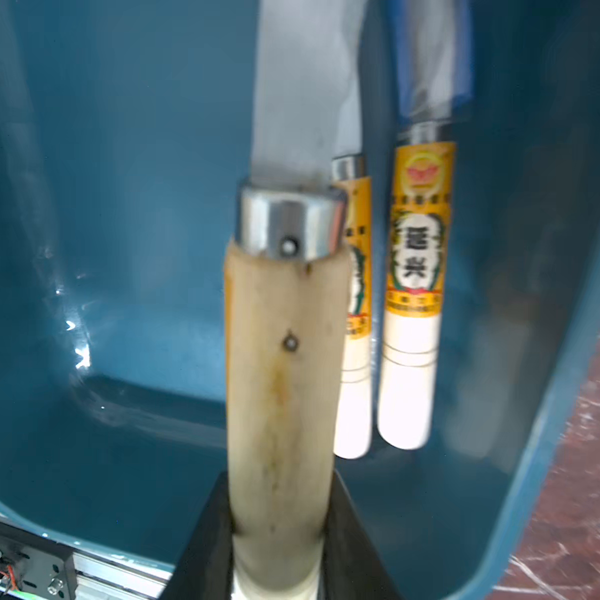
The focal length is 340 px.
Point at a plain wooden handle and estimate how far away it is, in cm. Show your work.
Pixel: (269, 461)
Edge pixels: (227, 418), (335, 422)
Span in the image = √((335 − 227)² + (422 − 418)²) = 108 px
Real span ≈ 1.9 cm
Distance from the camera = focal length × real span / span in the image = 340 × 1.9 / 108 = 6.0 cm
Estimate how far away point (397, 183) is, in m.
0.13
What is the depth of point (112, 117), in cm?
16.0
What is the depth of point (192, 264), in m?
0.18
